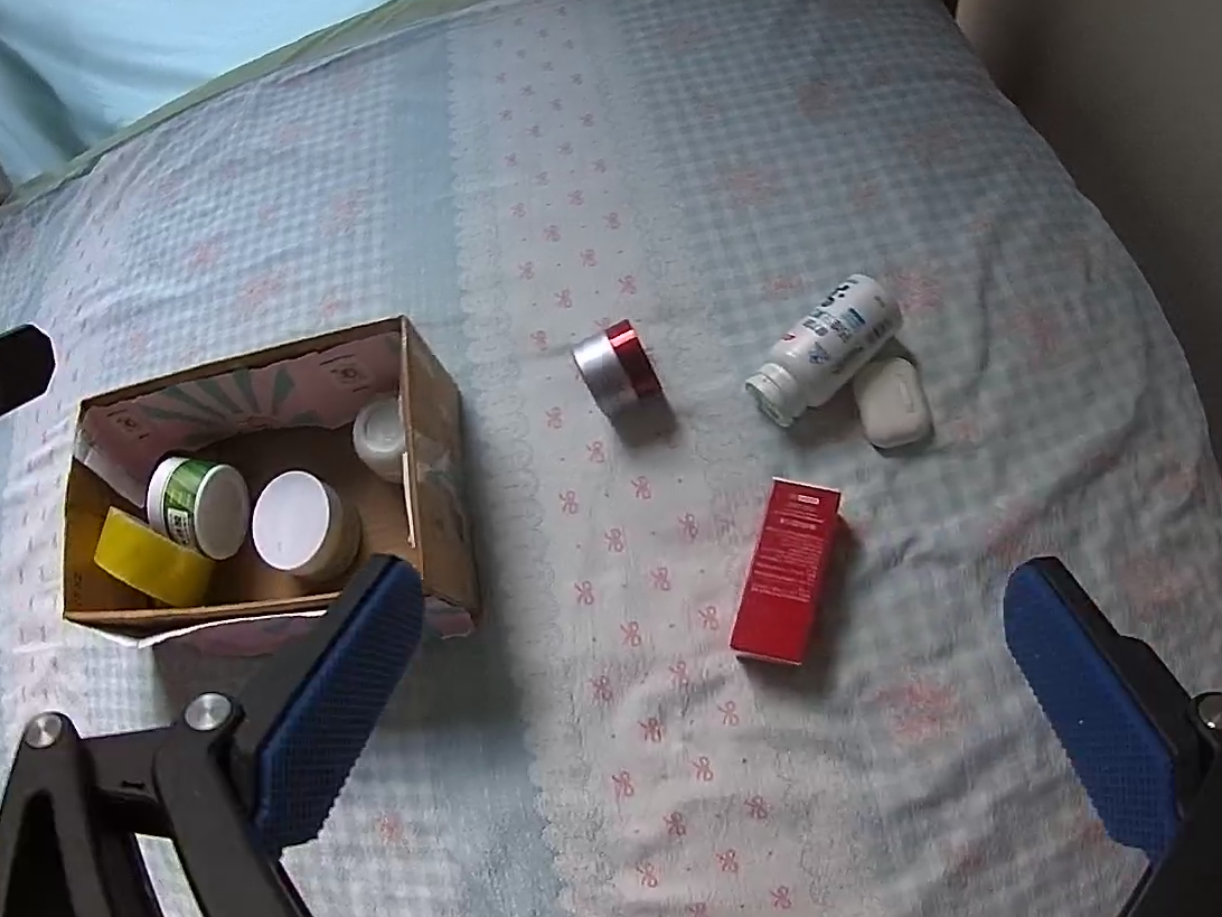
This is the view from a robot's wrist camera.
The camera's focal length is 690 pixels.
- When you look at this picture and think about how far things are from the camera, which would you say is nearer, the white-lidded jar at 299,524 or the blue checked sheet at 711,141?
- Pretty sure it's the white-lidded jar.
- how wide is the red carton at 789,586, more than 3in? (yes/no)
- No
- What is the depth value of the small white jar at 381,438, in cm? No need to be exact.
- Approximately 40cm.
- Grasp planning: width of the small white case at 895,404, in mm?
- About 47mm.
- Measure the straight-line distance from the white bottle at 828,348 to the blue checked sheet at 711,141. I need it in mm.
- Roughly 235mm.
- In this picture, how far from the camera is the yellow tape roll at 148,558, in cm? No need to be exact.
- I'd say 33cm.
